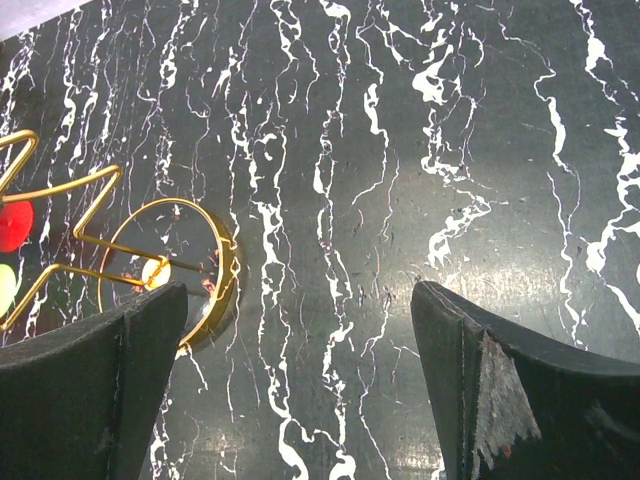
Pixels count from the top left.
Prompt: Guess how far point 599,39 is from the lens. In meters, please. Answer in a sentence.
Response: Point 599,39 sits 0.304m from the camera.

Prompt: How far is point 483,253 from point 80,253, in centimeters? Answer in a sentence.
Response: distance from point 483,253 to point 80,253 is roughly 43.6cm

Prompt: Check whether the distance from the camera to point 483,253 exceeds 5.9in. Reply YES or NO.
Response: YES

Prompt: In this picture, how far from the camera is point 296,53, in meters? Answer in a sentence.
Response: Looking through the camera, point 296,53 is about 0.411m away.

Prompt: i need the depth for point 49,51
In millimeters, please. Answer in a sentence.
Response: The distance between the lens and point 49,51 is 587mm.

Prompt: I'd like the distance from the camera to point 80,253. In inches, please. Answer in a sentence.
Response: Point 80,253 is at a depth of 18.0in.

